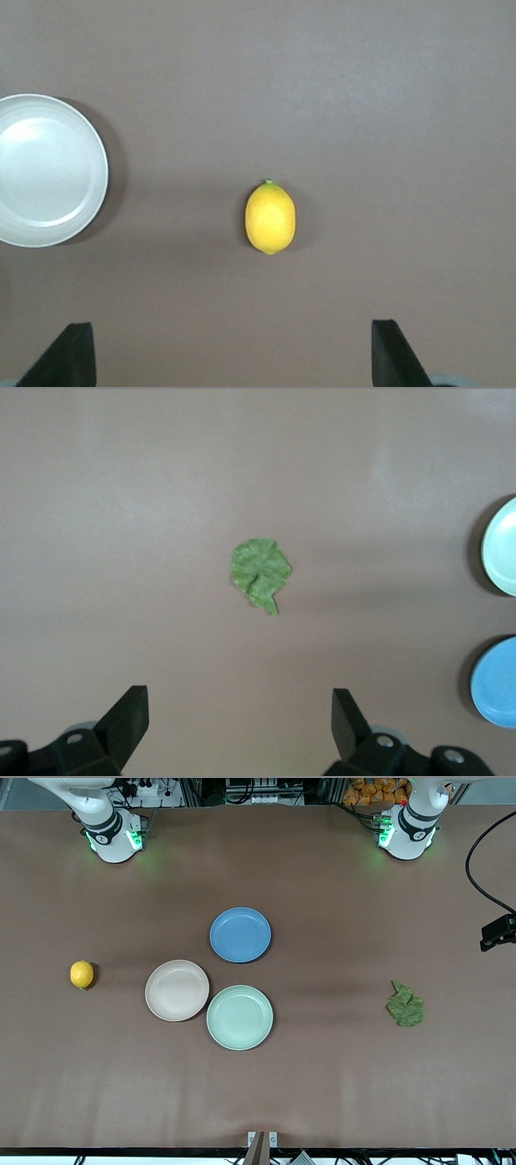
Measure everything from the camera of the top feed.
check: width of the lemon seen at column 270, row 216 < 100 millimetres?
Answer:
yes
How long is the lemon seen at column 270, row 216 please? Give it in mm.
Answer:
92
